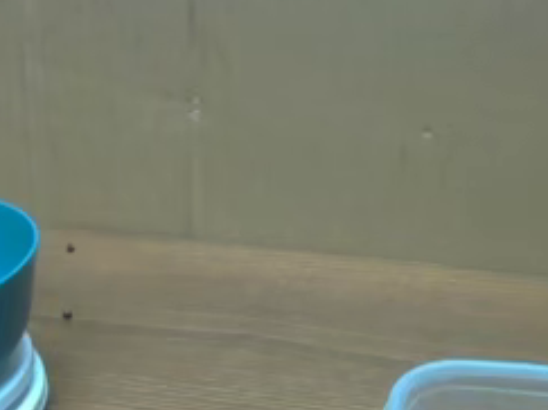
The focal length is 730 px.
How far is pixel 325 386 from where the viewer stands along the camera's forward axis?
444mm

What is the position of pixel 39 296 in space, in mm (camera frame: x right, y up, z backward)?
(-173, -68, -543)

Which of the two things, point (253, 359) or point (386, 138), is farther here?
point (386, 138)

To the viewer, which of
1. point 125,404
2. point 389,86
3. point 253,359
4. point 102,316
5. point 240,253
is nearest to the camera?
point 125,404

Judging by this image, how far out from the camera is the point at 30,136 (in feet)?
2.13

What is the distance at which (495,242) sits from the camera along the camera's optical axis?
0.61m

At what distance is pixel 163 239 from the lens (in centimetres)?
65.3

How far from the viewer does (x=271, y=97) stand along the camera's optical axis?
0.60 m

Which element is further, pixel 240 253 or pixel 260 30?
pixel 240 253

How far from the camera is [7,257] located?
16.26 inches

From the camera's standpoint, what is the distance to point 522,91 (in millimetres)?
566

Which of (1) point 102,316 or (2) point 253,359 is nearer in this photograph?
(2) point 253,359

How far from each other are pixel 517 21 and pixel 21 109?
412 mm

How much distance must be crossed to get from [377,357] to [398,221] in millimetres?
169

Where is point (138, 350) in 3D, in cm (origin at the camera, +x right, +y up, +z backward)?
(-8.8, -9.5, -47.5)

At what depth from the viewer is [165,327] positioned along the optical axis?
50.5 cm

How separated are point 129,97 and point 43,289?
6.90 inches

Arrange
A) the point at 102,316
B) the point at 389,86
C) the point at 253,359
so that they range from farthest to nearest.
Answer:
the point at 389,86, the point at 102,316, the point at 253,359

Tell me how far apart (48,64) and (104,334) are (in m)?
0.26

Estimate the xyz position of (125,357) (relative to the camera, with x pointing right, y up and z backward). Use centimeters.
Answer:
(-9.5, -9.9, -46.8)

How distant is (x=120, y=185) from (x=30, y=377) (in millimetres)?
281

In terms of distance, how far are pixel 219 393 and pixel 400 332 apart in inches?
5.69

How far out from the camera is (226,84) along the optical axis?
606mm
